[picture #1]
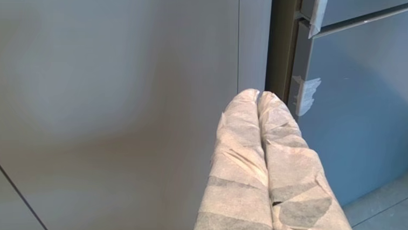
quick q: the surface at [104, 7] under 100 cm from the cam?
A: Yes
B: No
A

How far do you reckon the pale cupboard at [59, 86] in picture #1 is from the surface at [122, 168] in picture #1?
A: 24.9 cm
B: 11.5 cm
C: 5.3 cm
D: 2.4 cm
A

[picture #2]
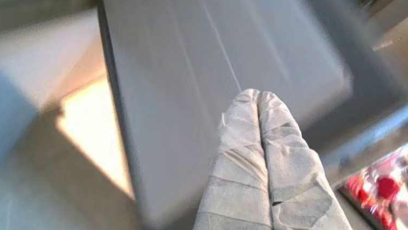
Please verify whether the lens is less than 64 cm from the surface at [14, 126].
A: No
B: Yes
A

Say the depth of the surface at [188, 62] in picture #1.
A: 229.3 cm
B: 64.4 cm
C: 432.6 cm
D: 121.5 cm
B

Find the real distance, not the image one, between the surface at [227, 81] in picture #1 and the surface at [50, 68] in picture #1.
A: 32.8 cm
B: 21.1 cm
A

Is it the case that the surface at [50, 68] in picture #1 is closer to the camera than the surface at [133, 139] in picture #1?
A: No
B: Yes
B

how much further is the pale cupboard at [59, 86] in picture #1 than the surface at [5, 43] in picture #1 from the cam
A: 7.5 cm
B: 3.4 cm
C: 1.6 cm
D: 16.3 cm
A

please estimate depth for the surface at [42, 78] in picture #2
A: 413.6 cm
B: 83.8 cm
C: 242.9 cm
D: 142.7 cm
B

